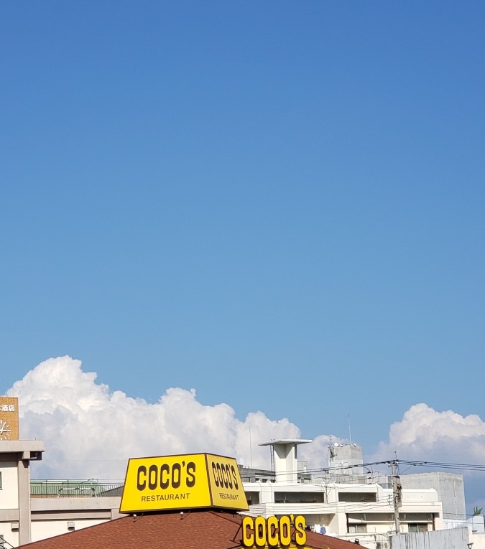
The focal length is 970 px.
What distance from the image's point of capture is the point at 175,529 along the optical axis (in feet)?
171

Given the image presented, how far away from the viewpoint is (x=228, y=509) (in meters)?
56.0

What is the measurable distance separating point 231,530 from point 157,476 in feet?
20.7

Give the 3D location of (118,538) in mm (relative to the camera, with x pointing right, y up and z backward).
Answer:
(-6701, -14338, -52375)

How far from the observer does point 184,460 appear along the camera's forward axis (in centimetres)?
5522

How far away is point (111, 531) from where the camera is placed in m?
53.9

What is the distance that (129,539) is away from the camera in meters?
51.9

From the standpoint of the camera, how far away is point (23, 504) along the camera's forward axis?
77.0 m

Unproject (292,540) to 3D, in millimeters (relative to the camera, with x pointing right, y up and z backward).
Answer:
(2592, -13937, -50500)

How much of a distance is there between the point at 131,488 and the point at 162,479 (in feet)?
6.67

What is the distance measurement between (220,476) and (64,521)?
2870 cm

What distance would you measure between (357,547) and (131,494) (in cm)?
1402

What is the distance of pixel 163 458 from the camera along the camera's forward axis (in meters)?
55.6

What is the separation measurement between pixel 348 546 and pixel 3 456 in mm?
33026

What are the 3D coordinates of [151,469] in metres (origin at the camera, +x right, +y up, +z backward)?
(-5.25, -11.24, -55.53)

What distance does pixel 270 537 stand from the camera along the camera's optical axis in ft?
161

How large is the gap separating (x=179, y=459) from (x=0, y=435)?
2952cm

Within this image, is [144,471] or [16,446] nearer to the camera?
[144,471]

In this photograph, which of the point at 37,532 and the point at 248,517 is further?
the point at 37,532

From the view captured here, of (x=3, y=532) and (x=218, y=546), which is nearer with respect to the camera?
(x=218, y=546)

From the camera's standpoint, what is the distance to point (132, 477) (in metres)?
55.9
